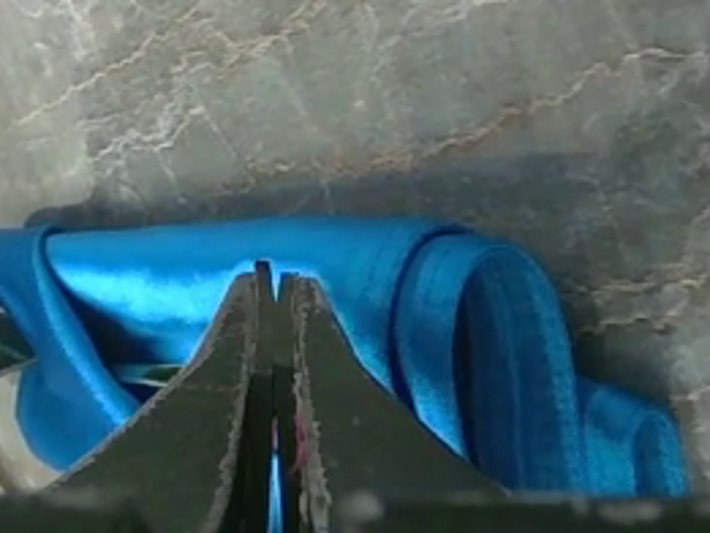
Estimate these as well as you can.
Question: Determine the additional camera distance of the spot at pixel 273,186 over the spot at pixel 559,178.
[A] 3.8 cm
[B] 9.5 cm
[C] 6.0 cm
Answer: [C]

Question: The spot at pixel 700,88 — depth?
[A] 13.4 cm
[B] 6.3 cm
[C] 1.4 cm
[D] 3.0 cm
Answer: [A]

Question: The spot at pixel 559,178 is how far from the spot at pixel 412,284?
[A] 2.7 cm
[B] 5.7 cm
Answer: [A]

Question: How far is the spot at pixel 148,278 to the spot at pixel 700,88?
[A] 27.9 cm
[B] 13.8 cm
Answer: [B]

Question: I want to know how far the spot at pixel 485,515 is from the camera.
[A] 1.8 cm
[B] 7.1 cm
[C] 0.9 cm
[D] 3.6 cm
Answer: [D]

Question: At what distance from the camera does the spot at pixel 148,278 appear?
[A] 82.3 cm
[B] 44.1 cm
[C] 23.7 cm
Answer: [C]

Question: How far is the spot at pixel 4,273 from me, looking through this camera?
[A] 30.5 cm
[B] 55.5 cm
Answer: [A]

